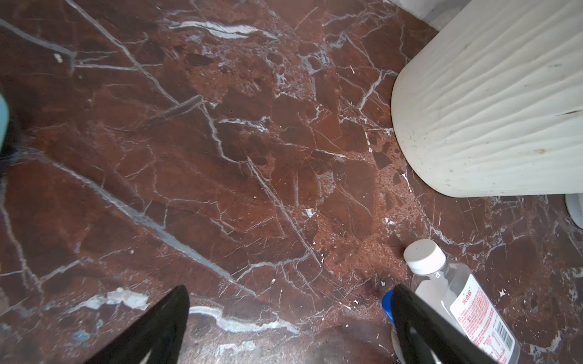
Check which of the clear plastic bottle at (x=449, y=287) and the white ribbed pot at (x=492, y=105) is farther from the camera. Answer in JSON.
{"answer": "clear plastic bottle"}
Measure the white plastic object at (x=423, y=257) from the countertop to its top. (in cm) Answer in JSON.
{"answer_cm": 4.3}
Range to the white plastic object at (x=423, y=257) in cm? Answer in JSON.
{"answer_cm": 23.2}
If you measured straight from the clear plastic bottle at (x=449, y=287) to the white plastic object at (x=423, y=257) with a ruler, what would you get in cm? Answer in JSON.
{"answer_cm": 3.9}
